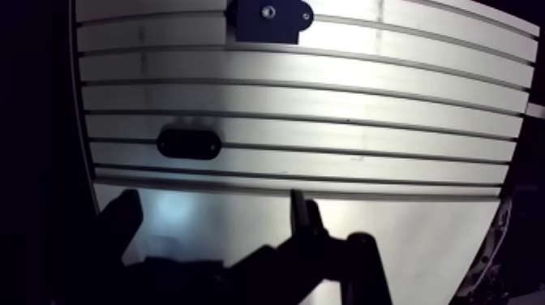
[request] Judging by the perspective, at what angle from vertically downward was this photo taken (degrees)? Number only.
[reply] 22
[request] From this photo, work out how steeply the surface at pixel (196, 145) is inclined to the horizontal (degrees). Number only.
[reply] 15
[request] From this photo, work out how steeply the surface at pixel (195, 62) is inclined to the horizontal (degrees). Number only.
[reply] 0
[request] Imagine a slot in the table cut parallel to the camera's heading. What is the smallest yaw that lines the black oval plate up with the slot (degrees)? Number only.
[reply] 88
